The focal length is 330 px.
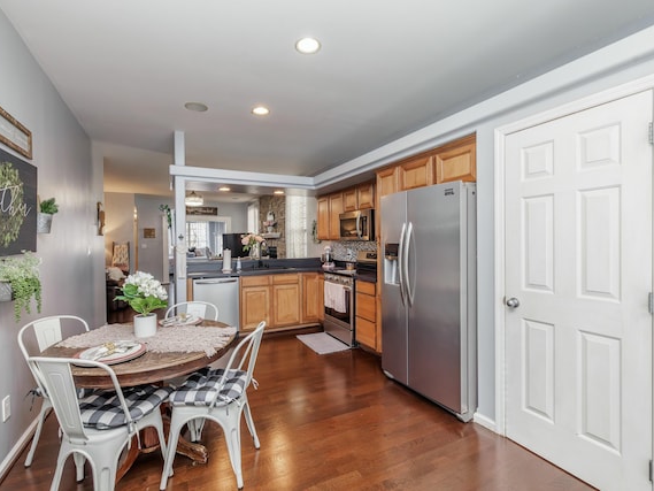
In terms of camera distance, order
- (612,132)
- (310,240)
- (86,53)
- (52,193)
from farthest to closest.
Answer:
(310,240) > (52,193) > (86,53) > (612,132)

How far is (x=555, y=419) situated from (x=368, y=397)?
1.33 meters

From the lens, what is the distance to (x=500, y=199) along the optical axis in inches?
91.9

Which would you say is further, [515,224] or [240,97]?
[240,97]

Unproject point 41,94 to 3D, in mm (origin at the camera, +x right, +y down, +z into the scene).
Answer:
(-2131, -1124, 2388)

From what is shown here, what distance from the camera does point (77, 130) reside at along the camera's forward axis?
3418 millimetres

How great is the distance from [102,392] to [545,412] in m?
2.72

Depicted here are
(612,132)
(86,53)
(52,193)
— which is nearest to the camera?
(612,132)

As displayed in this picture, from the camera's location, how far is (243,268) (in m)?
5.24

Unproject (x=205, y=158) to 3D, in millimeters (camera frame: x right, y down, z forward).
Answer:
(-1814, -1296, 4837)

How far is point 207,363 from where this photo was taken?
1807 mm

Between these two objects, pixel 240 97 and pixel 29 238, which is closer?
pixel 29 238

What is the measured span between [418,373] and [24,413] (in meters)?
2.86

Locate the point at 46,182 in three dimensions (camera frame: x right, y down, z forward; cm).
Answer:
(-220, -49, 251)

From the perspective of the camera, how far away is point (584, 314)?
1.92 m

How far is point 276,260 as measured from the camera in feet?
17.9

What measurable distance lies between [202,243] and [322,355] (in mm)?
7472

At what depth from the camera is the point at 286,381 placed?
3.14 m

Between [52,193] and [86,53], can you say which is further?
[52,193]

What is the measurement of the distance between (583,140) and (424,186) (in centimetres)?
119

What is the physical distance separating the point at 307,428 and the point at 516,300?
1.69 metres

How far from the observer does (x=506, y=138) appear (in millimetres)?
2300

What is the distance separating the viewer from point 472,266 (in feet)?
8.36
